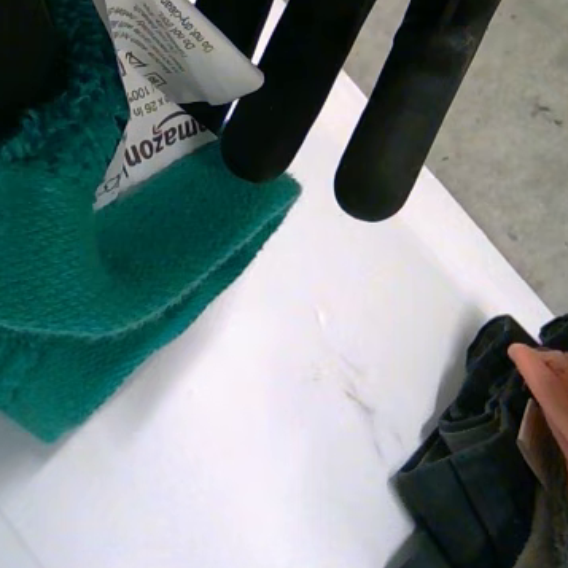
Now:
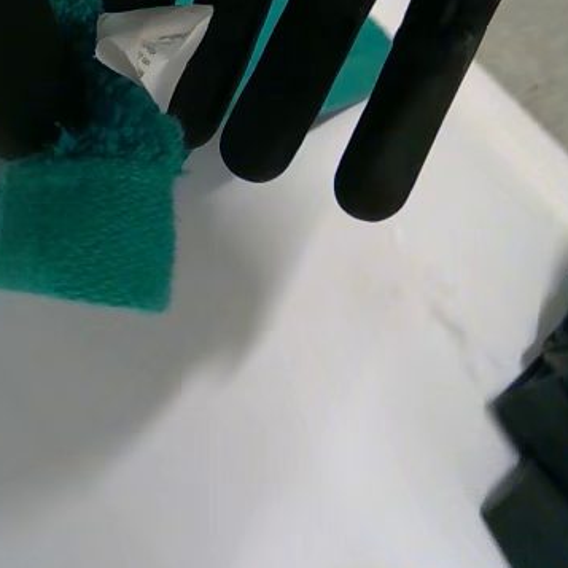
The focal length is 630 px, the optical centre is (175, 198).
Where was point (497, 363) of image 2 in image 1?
[399, 438]
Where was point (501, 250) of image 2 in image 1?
[409, 326]
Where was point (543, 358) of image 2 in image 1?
[438, 432]
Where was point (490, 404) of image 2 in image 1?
[392, 477]
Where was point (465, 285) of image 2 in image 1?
[376, 364]
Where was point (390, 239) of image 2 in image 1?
[314, 321]
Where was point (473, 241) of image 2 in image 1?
[385, 319]
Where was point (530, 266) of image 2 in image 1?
[433, 340]
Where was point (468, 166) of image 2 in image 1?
[384, 243]
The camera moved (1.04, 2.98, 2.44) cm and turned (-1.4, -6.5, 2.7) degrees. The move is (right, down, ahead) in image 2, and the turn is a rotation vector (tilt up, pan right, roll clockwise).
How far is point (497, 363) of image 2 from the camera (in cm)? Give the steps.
Match in image 1: (399, 438)
Lens distortion: small
Corrected for the turn = (399, 438) rotated by (1.4, 6.5, -2.7) degrees = (492, 419)
Disparity in y = 419 - 363 = 56 px
Pixels from centre = 419 - 198 = 221 px
Depth = (focal length · move down - pixels from centre · move ahead) / disparity = (630 · 2.98 - 221 · 2.44) / 56 = (1877.4 - 539.24) / 56 = 1338.16 / 56 = 23.9 cm
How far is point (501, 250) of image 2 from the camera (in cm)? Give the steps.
Match in image 1: (409, 326)
Lens distortion: small
Corrected for the turn = (409, 326) rotated by (1.4, 6.5, -2.7) degrees = (499, 303)
Disparity in y = 303 - 250 = 53 px
Pixels from centre = 303 - 198 = 105 px
Depth = (focal length · move down - pixels from centre · move ahead) / disparity = (630 · 2.98 - 105 · 2.44) / 53 = (1877.4 - 256.2) / 53 = 1621.2 / 53 = 30.6 cm
